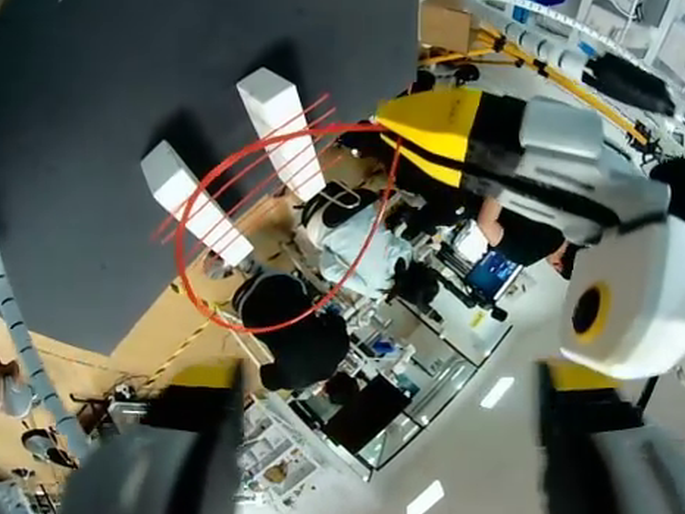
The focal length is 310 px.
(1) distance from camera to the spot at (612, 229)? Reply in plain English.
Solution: About 0.10 meters.
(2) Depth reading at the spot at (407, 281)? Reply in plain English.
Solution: The spot at (407, 281) sits about 1.55 meters away.
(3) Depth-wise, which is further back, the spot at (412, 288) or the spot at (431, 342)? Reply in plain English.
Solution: The spot at (431, 342) is the farther one.
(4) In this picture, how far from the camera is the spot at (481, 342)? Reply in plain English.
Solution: Roughly 5.38 meters from the viewpoint.
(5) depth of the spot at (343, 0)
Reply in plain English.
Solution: Around 0.45 meters.
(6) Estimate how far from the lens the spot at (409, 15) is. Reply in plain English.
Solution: It's about 0.57 meters away.
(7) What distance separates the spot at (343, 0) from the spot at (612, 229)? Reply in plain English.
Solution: I'd say 0.61 meters.
